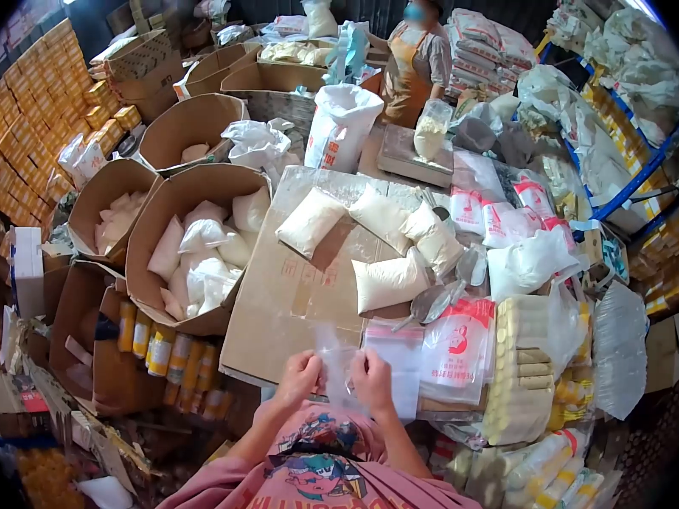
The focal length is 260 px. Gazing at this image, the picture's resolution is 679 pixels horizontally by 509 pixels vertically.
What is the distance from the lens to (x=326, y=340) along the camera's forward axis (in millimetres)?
445

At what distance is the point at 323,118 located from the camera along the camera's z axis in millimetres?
1072

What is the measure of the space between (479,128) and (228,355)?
7.127 ft

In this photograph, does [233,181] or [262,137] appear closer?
[262,137]

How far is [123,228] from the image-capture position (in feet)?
4.598

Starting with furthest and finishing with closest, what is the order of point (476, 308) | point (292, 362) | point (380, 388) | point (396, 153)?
point (396, 153) → point (476, 308) → point (292, 362) → point (380, 388)

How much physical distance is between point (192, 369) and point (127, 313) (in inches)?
16.77

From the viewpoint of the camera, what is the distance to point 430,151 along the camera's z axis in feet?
3.419

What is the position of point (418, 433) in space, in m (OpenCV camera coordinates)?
(0.414, 0.928, 1.081)

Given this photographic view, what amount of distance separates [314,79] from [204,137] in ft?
3.458

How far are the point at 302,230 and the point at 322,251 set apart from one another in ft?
0.349

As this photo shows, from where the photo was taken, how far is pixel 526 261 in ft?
2.646

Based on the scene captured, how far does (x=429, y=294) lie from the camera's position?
90.9cm

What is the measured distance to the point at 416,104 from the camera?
1389mm

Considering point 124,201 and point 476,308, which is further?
point 124,201

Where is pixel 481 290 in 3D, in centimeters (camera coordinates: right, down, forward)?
(58.2, 14.8, 95.1)

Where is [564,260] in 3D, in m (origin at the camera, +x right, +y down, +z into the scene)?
(0.911, 0.027, 0.765)

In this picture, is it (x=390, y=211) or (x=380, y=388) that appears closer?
(x=380, y=388)

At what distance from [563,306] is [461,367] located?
499mm

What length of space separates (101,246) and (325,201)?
5.534 ft

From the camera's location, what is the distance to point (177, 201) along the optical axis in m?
1.189

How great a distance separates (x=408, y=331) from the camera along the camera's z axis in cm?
83.3

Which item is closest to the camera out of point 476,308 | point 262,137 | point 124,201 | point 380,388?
point 380,388
